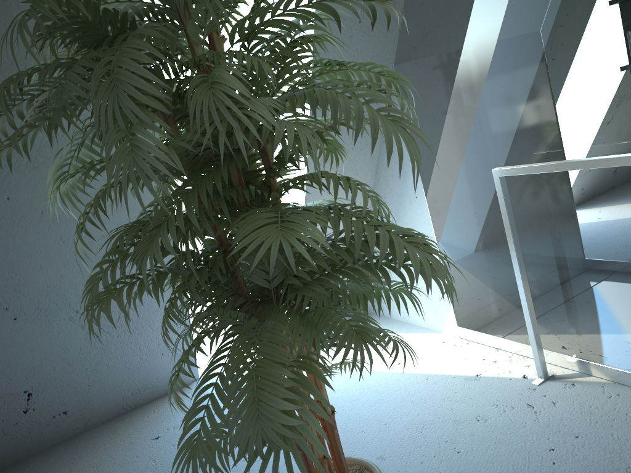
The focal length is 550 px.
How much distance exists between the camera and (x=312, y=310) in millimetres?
1168

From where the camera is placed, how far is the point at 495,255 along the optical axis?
2335mm

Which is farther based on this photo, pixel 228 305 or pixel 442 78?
pixel 442 78

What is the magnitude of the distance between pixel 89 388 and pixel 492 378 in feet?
6.30

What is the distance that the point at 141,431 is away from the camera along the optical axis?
272cm

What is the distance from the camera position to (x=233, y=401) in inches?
37.1

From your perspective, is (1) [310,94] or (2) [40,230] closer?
(1) [310,94]

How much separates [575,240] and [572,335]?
0.40 metres

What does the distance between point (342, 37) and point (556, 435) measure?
1694 mm

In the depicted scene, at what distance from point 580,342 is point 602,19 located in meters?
1.16

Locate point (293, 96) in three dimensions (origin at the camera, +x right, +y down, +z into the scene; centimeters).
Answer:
(-4, -27, 104)

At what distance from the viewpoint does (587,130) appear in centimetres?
178

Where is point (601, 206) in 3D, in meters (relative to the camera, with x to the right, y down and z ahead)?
(0.95, -0.10, 1.83)

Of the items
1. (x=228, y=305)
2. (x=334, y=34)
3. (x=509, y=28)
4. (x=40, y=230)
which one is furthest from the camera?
(x=334, y=34)

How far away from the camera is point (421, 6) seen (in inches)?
87.8

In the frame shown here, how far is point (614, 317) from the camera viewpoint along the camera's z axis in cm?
192

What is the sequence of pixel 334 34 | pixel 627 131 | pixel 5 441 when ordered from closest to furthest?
pixel 627 131, pixel 334 34, pixel 5 441

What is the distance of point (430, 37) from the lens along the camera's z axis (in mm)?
2244

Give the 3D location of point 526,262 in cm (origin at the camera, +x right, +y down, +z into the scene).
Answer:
(85, 11, 219)

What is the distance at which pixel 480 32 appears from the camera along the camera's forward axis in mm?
2018

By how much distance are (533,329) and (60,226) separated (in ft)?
6.09

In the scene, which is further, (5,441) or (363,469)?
(5,441)

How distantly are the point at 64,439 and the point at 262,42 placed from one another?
2524 mm
